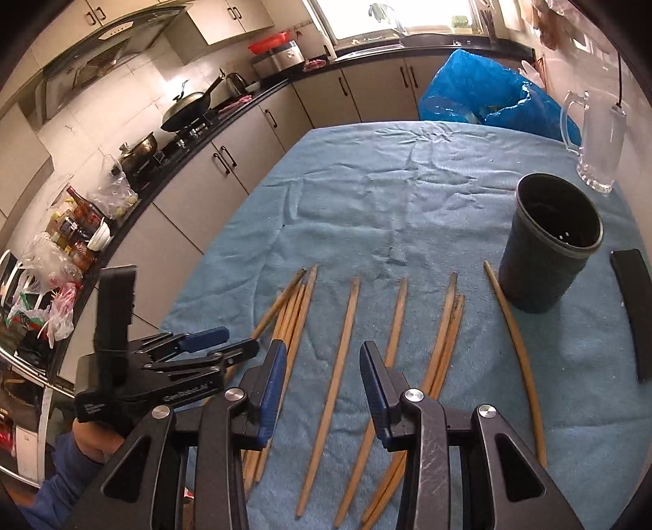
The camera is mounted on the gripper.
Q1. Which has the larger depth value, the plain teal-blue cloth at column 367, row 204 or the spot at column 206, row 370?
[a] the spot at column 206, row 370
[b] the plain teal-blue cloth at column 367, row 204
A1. [b]

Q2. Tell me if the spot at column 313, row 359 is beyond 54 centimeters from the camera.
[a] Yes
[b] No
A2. [b]

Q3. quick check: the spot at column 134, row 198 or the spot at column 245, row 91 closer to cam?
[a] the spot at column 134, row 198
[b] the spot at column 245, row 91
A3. [a]

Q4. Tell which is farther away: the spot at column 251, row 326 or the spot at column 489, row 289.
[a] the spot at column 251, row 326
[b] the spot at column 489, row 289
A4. [a]

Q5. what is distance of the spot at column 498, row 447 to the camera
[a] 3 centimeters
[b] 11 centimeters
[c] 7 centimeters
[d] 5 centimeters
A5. [d]

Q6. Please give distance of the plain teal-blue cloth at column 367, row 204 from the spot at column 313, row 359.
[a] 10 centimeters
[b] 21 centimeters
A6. [b]

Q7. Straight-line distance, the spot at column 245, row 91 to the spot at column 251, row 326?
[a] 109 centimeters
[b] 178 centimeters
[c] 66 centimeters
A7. [b]

